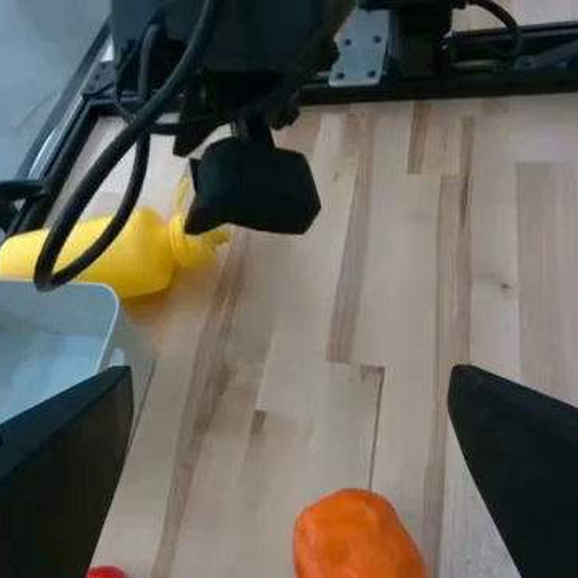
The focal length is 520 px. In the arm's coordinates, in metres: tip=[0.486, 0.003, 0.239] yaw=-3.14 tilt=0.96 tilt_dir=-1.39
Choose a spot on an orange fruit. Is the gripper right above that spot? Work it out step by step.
Orange fruit: pixel (360, 532)
Spot straight below the gripper: (361, 532)
Error right in the picture ≈ -0.001 m
Error up in the picture ≈ 0.001 m
Picture right, in the arm's axes = (cos(yaw), sin(yaw)) = (cos(-3.14), sin(-3.14)) = (-1.000, -0.002)
Picture up, in the arm's axes = (-sin(yaw), cos(yaw)) = (0.002, -1.000)
Move = error right × picture right + error up × picture up = -0.001 × (-1.000, -0.002) + 0.001 × (0.002, -1.000) = (0.001, -0.001) m
Goal = tip + move = (0.486, 0.003) + (0.001, -0.001) = (0.487, 0.002) m
Distance to move = √(0.001² + (-0.001)²) = 0.001 m
Lined up (within 0.02 m)? 0.001 < 0.02, so yes
